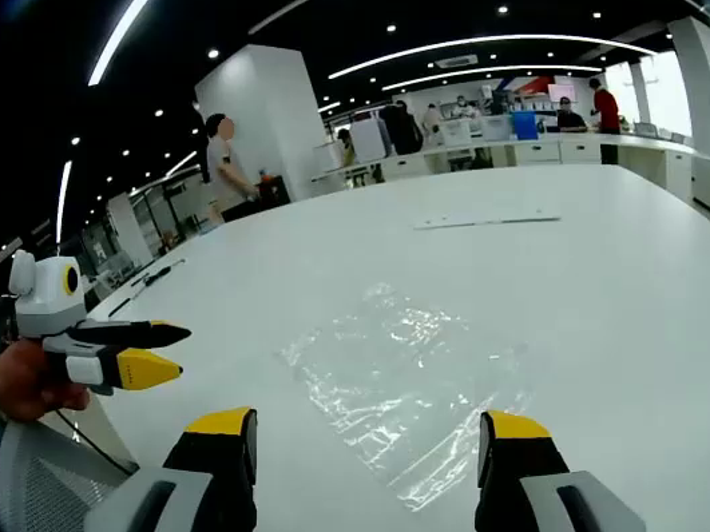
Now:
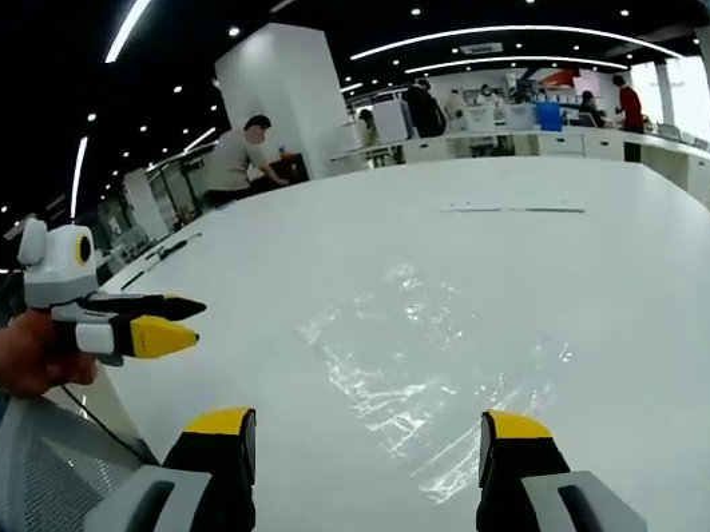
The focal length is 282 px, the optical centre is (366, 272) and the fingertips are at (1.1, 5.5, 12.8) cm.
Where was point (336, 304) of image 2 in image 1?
[316, 326]
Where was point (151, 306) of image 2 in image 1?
[138, 335]
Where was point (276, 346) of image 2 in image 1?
[257, 368]
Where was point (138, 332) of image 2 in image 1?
[124, 365]
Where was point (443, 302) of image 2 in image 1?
[420, 319]
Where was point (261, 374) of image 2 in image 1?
[245, 396]
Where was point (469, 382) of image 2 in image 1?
[444, 395]
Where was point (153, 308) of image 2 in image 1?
[139, 337]
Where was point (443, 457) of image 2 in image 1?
[418, 467]
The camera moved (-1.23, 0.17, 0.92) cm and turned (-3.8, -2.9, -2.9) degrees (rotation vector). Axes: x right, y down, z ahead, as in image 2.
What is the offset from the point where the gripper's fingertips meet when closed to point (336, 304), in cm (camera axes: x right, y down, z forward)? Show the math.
Match in image 1: (316, 326)
Lens distortion: small
Without the rotation = (316, 326) rotated by (3.8, 2.9, 2.9) degrees = (329, 304)
Disparity in x = 329 - 336 = -7 px, too small to triangulate
Depth by eye ≈ 34.4 cm
Right of the camera = (x - centre x) × depth / focal length = (336 - 366) × 34.4 / 282 = -3.7 cm
Down from the camera = (y - centre y) × depth / focal length = (304 - 272) × 34.4 / 282 = 3.9 cm
Offset = (right, down, depth) - fingertips = (-3.7, 3.9, 34.4) - (1.1, 5.5, 12.8) = (-4.8, -1.6, 21.6) cm
Between the fingers? no
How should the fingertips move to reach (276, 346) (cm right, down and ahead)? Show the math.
Match in image 1: (257, 368)
Lens distortion: too large to triangulate
Depth by eye ≈ 29.8 cm
Right of the camera ≈ -10.2 cm
Down from the camera ≈ 8.3 cm
Offset = (right, down, depth) - fingertips = (-10.2, 8.3, 29.8) - (1.1, 5.5, 12.8) = (-11.3, 2.8, 17.0) cm
Between the fingers? no
